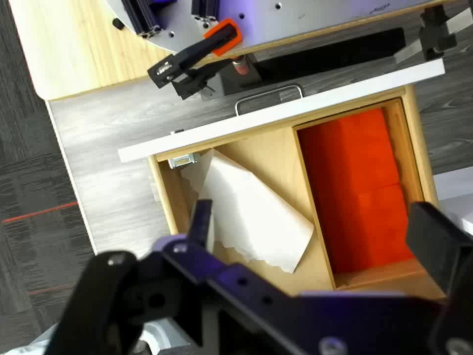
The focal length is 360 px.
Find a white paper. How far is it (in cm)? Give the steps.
Position in the image: (252, 217)
Edge pixels: (220, 241), (267, 185)
Apparent span = sqrt((267 - 220)**2 + (241 - 185)**2) = 73 px
Real span ~ 12.9 cm
Distance from the camera = focal length * real span / apparent span = 360 * 12.9 / 73 = 63.6 cm
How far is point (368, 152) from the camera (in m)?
0.565
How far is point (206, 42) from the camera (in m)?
0.443
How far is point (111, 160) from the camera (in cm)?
143.3
